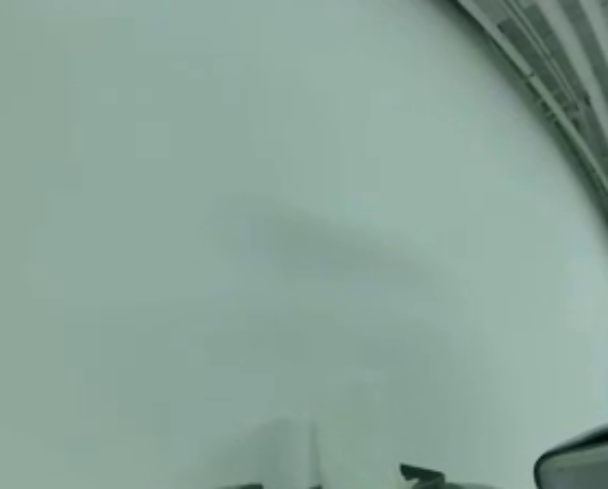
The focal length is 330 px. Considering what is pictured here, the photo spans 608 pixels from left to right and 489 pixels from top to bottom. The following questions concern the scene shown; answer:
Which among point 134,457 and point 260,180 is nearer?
point 134,457

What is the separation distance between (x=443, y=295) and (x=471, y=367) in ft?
0.428

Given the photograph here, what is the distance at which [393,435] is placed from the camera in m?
0.328

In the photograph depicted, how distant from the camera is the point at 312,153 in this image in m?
0.427

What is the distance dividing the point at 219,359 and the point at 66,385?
0.396 ft

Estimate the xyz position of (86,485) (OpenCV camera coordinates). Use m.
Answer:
(-0.163, 0.159, 0.174)

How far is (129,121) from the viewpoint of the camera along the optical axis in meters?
0.308

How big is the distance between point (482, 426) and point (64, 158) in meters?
0.638

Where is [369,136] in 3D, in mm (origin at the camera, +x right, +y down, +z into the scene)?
(98, -171, 515)

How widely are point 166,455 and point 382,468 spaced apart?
168 mm

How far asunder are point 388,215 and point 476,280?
0.777ft

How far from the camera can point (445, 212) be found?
1.871 ft

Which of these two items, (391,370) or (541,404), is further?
(541,404)

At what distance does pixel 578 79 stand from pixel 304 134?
1781 millimetres

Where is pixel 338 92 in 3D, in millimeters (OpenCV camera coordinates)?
(50, -238, 513)

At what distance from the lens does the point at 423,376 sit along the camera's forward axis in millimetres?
392

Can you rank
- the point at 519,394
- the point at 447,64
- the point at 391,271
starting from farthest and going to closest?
the point at 447,64 > the point at 519,394 > the point at 391,271

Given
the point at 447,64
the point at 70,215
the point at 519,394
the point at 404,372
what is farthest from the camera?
the point at 447,64

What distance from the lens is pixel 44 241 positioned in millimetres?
230

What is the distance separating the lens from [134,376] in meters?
0.226

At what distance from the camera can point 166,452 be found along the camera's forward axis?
8.37 inches

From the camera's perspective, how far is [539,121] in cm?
152.6

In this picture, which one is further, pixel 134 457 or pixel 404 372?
pixel 404 372
